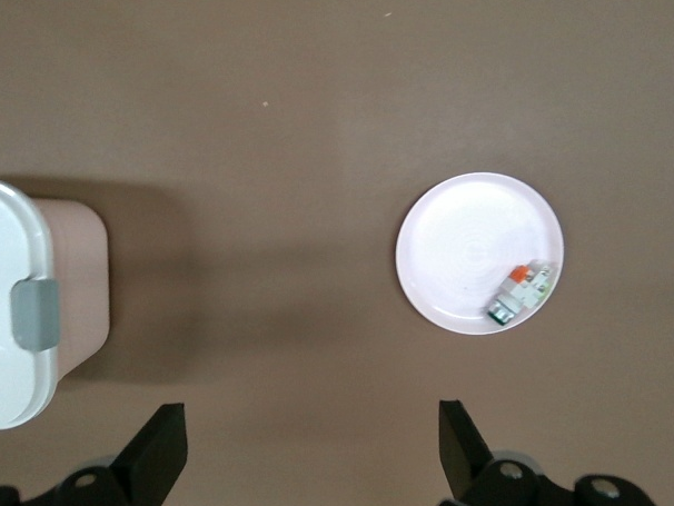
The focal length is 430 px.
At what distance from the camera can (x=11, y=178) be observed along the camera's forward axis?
0.534 m

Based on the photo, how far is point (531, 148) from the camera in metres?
0.478

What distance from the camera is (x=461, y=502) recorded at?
89mm

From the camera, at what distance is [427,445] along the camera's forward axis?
537 mm

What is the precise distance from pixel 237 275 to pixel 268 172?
0.426ft

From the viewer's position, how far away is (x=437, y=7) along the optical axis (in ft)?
1.527

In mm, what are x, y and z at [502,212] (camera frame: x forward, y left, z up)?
(486, -188, 45)

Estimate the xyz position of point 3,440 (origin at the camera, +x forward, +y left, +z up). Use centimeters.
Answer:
(58.6, 45.4, -25.7)

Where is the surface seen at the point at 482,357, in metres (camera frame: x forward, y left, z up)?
(0.516, -0.175, -0.126)

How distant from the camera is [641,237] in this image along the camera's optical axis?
481 mm

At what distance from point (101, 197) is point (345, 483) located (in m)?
0.474

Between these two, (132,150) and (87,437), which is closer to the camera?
(132,150)

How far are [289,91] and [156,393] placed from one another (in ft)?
1.360

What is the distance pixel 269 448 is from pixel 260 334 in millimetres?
155

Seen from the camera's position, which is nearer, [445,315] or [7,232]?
[7,232]

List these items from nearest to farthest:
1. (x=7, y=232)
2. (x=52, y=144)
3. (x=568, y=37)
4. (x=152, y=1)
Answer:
1. (x=7, y=232)
2. (x=568, y=37)
3. (x=152, y=1)
4. (x=52, y=144)

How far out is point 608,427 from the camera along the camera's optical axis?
0.514 m

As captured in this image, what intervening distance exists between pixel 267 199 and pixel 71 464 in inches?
17.89

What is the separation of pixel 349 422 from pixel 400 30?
0.468m

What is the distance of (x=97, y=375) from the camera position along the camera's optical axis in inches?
22.13

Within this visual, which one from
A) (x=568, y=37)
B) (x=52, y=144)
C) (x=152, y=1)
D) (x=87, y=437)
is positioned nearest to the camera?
(x=568, y=37)

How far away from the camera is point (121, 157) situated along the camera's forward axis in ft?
1.703

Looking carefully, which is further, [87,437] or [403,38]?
[87,437]
